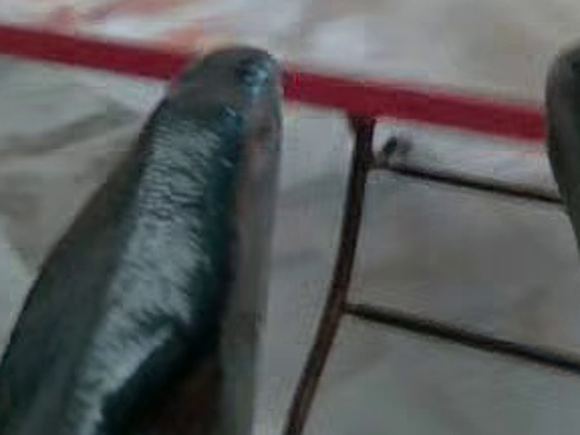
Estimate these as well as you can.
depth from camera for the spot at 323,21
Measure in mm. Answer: approx. 302 mm
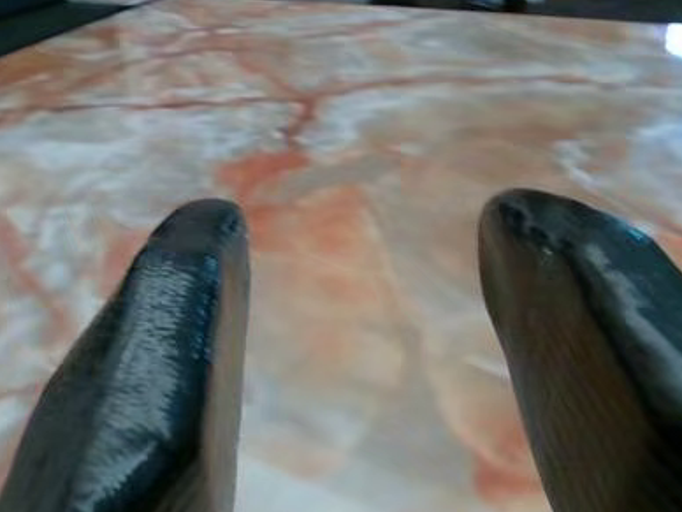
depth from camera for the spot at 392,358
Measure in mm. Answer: approx. 277 mm
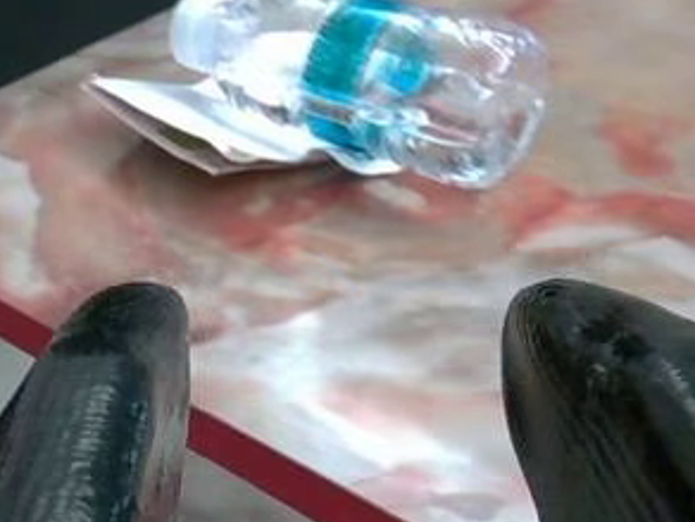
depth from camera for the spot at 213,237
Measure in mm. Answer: approx. 306 mm
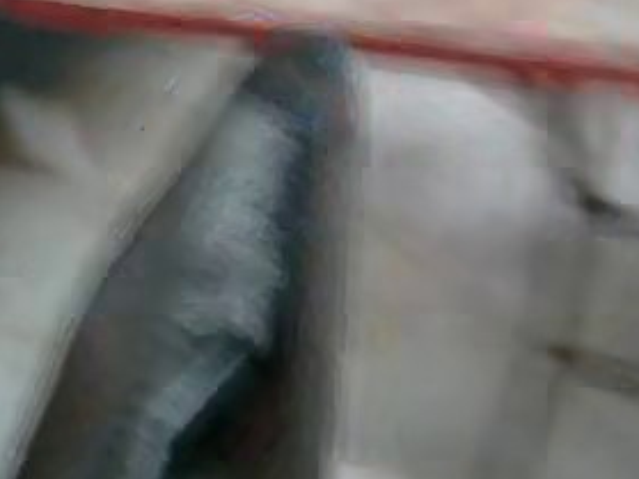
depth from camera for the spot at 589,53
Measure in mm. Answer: approx. 397 mm
